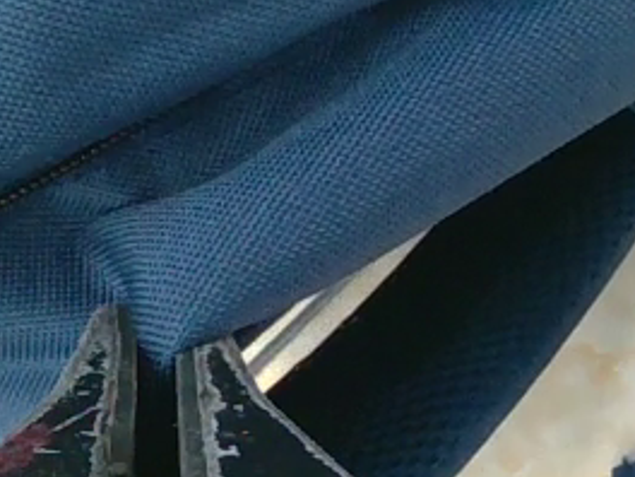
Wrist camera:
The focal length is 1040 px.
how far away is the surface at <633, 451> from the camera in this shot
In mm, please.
295
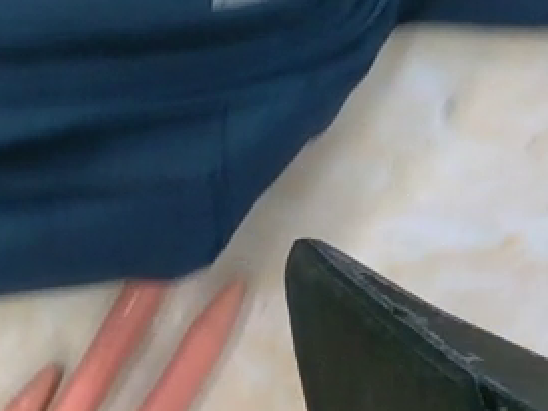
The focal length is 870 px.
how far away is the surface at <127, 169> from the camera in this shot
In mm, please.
224
